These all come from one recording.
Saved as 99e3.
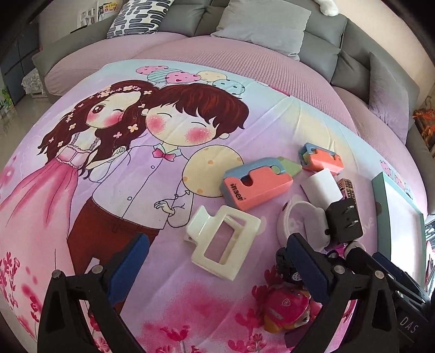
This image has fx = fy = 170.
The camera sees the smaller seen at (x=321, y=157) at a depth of 182mm.
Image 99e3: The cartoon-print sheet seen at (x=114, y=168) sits 152mm from the camera.
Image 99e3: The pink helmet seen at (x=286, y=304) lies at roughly 91mm from the camera.
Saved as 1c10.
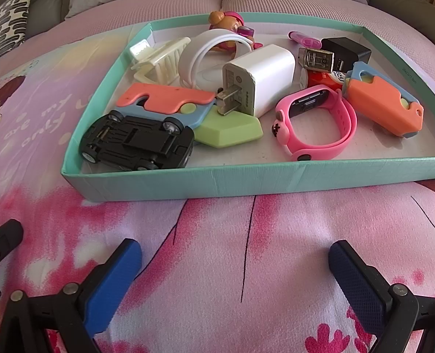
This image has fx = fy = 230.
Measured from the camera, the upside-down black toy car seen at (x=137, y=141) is 113mm away.
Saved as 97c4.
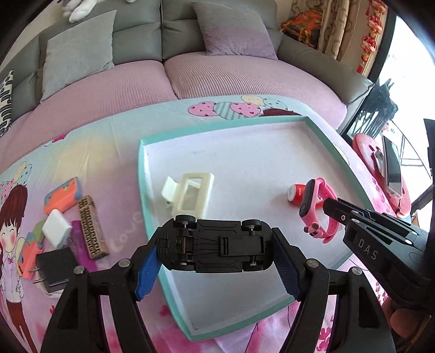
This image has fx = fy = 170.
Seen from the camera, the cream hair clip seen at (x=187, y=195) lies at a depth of 162mm.
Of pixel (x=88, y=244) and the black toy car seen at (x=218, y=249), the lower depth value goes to the black toy car seen at (x=218, y=249).
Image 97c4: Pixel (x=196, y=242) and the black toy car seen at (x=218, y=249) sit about 14mm from each other.
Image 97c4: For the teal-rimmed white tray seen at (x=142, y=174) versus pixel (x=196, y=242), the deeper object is the teal-rimmed white tray seen at (x=142, y=174).
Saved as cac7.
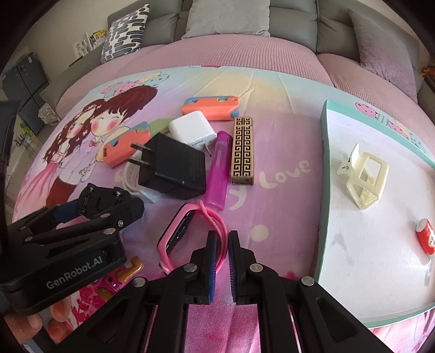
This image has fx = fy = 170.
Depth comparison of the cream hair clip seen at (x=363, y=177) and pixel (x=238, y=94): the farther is pixel (x=238, y=94).
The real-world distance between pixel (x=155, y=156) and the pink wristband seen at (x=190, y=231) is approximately 66mm.
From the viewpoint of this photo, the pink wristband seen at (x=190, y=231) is 135mm away.
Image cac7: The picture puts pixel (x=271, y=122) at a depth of 182mm.
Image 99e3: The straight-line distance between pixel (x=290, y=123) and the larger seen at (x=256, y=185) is 151mm.
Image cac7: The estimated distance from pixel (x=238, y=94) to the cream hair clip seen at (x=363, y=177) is 195mm.
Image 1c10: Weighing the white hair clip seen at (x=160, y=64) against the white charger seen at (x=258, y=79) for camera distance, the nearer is the white charger.
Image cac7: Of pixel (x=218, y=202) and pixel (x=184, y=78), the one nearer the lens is pixel (x=218, y=202).
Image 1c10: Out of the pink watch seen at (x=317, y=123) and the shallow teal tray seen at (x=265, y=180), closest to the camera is the shallow teal tray.
